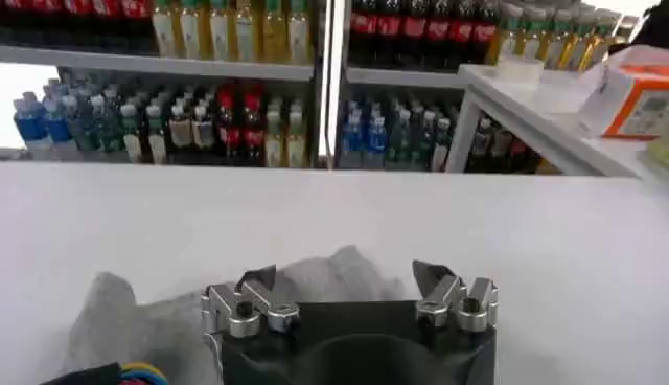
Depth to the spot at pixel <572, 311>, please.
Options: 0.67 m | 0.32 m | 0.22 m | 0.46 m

0.22 m

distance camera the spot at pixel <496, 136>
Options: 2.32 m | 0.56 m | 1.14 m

1.14 m

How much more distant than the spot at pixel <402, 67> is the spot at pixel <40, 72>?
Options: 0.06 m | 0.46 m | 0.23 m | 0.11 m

0.23 m

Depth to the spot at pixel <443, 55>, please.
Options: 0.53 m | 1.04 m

1.04 m

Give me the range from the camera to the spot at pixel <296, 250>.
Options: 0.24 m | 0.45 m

0.24 m

